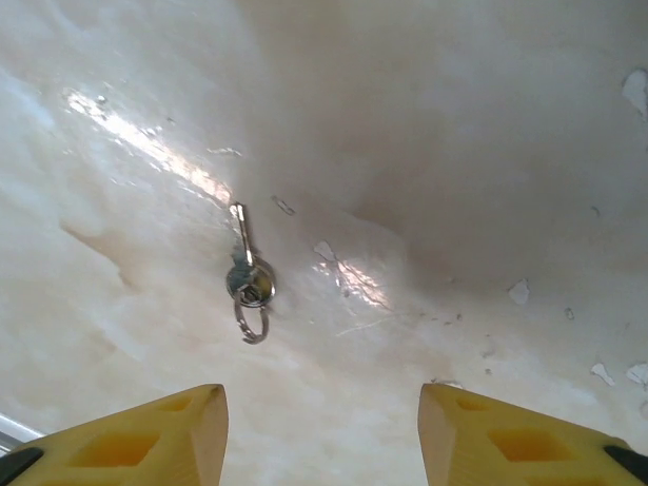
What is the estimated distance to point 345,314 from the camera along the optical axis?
120 millimetres

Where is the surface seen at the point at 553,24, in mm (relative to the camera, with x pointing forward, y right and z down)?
(88, 49, -46)

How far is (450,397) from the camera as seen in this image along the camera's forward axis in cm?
8.1

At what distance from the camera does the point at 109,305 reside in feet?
0.406

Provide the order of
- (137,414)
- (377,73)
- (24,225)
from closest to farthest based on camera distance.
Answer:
(137,414) < (377,73) < (24,225)

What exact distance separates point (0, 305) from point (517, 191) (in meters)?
0.154

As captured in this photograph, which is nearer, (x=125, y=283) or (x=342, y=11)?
(x=342, y=11)

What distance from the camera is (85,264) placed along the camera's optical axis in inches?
4.67

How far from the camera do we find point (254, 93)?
97mm

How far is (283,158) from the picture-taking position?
0.338 feet

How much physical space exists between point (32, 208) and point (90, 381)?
61mm

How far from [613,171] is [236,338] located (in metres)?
0.110

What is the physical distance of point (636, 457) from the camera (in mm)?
62

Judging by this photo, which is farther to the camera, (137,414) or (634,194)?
(634,194)

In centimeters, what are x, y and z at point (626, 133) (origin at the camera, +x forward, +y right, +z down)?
(9.6, 7.0, -2.5)

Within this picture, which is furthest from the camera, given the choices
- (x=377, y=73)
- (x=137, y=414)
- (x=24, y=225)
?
(x=24, y=225)

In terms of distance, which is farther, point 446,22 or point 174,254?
point 174,254

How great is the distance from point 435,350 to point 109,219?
10.0cm

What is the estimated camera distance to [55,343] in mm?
131

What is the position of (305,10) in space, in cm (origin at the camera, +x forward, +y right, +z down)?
(9.0, -0.4, -5.1)

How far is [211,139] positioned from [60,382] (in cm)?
10.1

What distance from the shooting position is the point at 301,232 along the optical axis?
0.363 feet

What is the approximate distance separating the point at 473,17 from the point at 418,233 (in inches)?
1.99
